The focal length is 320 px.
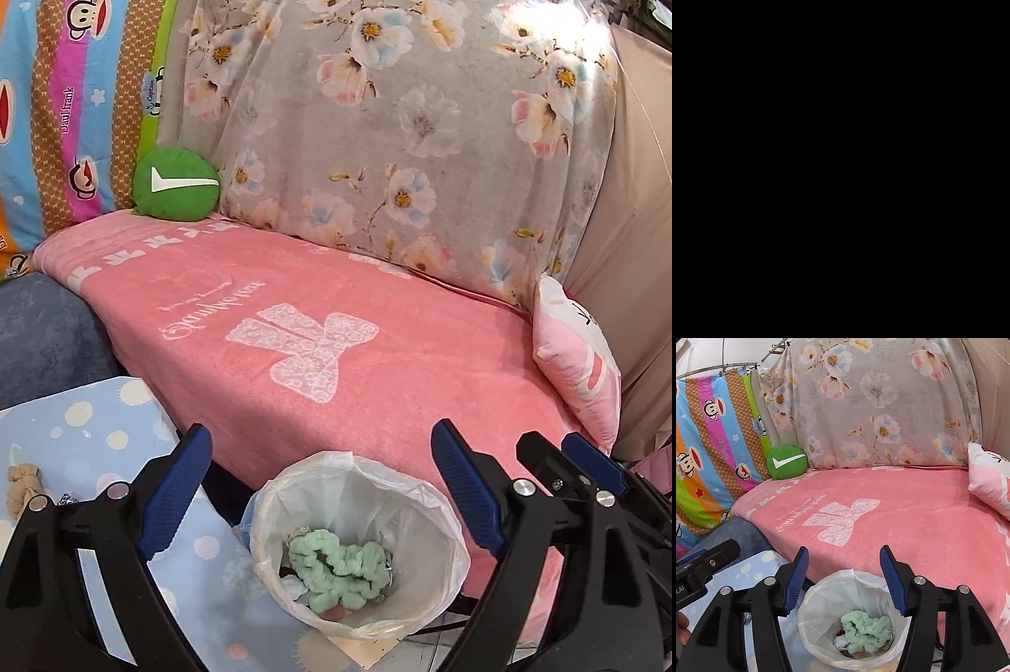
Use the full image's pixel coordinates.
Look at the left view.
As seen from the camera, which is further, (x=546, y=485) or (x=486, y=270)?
(x=486, y=270)

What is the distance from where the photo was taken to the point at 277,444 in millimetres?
451

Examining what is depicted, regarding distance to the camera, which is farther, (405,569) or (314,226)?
(314,226)

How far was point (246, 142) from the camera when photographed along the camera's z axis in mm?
916

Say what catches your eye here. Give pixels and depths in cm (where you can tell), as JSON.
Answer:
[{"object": "small beige knotted scrap", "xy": [22, 489]}, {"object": "lined trash bin", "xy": [360, 542], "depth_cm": 45.3}, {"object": "pink blanket", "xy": [345, 336], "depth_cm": 60.7}]

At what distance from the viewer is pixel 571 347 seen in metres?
0.532

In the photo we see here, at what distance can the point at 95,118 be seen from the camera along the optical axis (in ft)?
1.950

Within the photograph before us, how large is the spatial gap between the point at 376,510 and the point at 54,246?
107.5cm

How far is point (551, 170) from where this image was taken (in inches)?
24.58

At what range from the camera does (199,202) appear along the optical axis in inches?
40.32

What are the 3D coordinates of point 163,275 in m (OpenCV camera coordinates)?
(-0.399, -0.141, 0.651)

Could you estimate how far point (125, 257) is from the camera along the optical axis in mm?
685

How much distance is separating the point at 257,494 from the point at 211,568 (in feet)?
0.355

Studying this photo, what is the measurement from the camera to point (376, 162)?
817 mm

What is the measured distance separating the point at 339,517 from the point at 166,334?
16.53 inches

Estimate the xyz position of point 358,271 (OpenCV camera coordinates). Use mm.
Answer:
(66, -185, 893)

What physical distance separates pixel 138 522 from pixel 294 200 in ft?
3.470

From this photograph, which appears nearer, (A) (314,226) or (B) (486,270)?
(B) (486,270)
